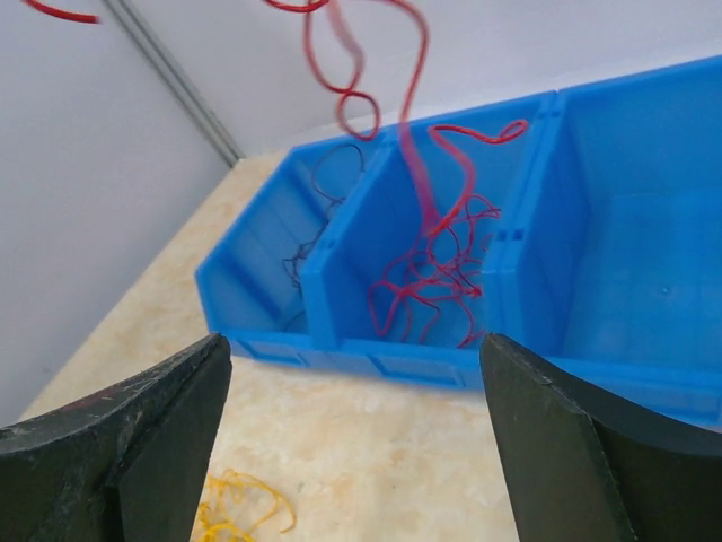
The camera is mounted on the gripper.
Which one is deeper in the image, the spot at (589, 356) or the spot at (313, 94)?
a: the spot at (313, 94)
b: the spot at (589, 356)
a
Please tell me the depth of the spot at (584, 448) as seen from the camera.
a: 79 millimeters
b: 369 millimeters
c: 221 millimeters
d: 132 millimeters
a
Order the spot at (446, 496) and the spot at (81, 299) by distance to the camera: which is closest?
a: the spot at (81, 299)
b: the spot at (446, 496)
b
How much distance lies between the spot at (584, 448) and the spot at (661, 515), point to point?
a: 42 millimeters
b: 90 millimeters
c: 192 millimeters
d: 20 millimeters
d
